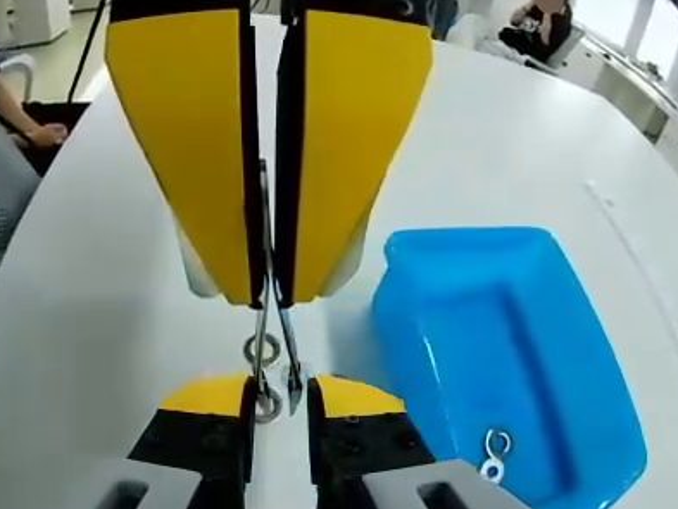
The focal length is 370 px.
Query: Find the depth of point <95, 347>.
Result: Its depth is about 15.3 cm.
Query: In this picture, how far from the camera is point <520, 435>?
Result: That's 17.1 cm.
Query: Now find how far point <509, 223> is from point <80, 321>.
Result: Around 32.2 cm.
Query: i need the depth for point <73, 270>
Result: Point <73, 270> sits about 17.4 cm away.
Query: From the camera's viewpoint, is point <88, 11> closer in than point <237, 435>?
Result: nope
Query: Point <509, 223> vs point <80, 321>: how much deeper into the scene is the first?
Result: Point <509, 223> is 13.6 cm farther back.
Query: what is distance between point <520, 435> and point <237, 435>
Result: It's about 17.2 cm.
